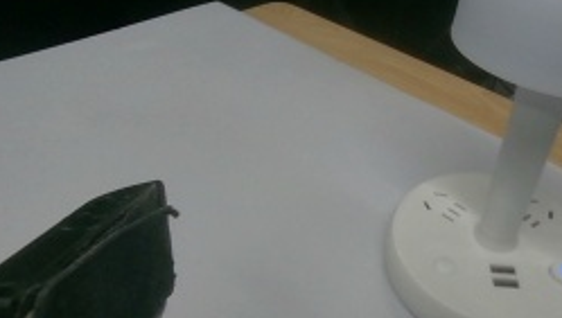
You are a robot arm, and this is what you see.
How far back from the lens is point column 454, row 292, in centimeters? Tell me briefly.
The distance from the camera to point column 454, row 292 is 23.0 centimetres.
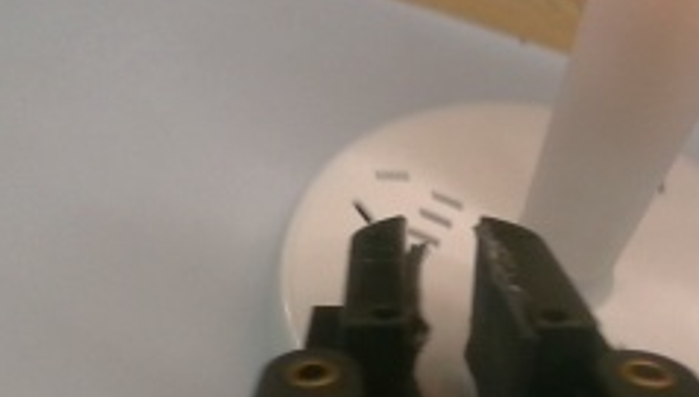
How far back from the lens is point column 124, row 186, in centimeters? Tell me briefly.
The distance from the camera to point column 124, row 186 is 18.5 centimetres.
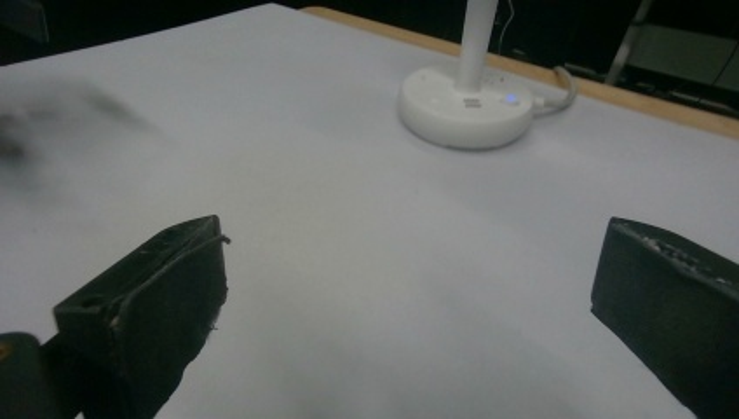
How far back from the lens is point column 572, row 212, in centimeters? Tell me briefly.
The distance from the camera to point column 572, row 212 is 26.0 centimetres.
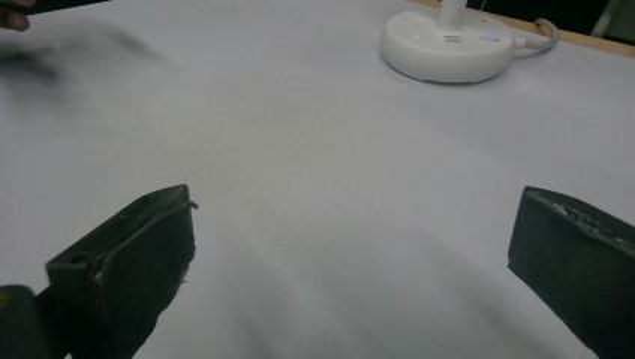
How far back from the lens is point column 280, row 268, in centimeters? Tell me briefly.
The distance from the camera to point column 280, row 268 is 15.7 centimetres.
